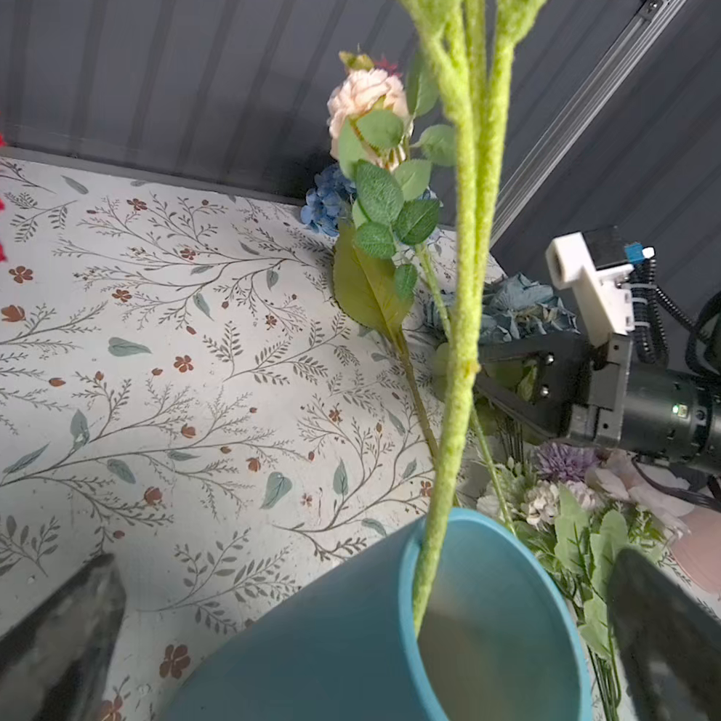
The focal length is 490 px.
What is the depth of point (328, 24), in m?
0.557
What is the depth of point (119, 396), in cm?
36.7
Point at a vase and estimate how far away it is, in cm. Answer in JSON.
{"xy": [331, 666], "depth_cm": 14.6}
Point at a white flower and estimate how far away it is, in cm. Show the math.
Position in the image: (370, 85)
Edges: (328, 123), (402, 83)
Size in the image = √((402 - 328)² + (123 - 83)²) = 84 px
True size ≈ 7.1 cm
Depth = focal length × true size / size in the image = 490 × 7.1 / 84 = 41.4 cm
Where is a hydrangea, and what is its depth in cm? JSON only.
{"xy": [331, 197], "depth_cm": 56.1}
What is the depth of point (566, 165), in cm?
86.0
